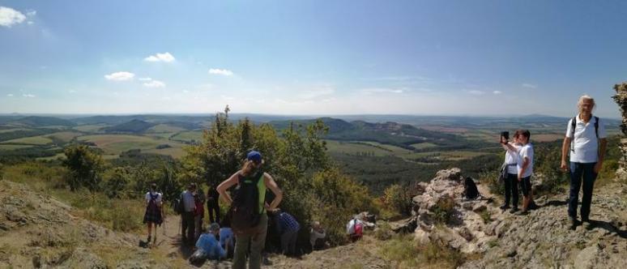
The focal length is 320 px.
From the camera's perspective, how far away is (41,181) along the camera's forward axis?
17734mm

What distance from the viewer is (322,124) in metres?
34.0

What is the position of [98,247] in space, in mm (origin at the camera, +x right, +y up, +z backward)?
(-4760, -2501, -7082)

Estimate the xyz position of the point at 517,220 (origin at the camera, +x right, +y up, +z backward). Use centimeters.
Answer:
(508, -215, -797)

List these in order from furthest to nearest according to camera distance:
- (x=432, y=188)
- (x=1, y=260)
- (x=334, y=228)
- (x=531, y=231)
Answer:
(x=432, y=188) > (x=334, y=228) > (x=531, y=231) > (x=1, y=260)

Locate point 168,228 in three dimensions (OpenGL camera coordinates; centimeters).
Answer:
(-558, -362, -1229)

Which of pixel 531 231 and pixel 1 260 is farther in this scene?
pixel 531 231

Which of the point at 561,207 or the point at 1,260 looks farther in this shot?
the point at 561,207

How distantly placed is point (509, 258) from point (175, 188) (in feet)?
72.4

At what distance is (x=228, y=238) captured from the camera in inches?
335

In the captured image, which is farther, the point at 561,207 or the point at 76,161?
the point at 76,161

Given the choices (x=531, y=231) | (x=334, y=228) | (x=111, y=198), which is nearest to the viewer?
(x=531, y=231)

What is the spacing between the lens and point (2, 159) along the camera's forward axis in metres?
31.3

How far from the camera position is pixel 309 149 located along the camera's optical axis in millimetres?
33250

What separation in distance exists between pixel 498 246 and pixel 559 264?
2100mm

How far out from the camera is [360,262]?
8.57m

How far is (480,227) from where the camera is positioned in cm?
926

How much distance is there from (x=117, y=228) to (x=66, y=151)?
76.2 ft

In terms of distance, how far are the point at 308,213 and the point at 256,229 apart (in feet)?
21.4

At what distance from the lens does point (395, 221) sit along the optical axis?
15.9 m

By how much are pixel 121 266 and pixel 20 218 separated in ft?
11.2

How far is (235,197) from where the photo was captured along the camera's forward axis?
509 centimetres

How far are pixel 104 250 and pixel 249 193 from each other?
430 centimetres
